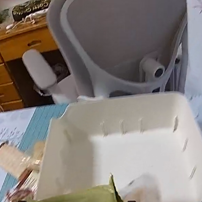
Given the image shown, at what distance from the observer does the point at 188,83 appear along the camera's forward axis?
0.513 m

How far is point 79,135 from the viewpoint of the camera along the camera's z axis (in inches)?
16.70

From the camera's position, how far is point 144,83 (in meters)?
0.610

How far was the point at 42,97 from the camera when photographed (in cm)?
163.1

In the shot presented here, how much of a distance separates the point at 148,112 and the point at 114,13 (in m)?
0.246

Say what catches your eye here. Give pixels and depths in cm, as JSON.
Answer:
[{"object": "white bin", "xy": [200, 142], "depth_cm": 28.2}]

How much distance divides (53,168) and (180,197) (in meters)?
0.214

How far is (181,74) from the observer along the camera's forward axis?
723 mm

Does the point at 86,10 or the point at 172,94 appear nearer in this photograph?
the point at 172,94

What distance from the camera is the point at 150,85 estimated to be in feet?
2.009

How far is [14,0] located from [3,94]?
0.775 m

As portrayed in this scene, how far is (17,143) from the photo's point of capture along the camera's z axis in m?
0.460

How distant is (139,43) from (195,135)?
1.245ft

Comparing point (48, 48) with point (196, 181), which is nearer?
point (196, 181)

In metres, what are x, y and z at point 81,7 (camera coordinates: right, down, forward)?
(-0.035, -0.199, 0.408)

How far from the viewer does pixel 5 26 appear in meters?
1.337

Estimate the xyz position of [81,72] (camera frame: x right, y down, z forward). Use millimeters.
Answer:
(-51, -79, 573)

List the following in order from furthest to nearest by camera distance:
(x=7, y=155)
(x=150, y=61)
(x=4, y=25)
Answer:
(x=4, y=25)
(x=150, y=61)
(x=7, y=155)
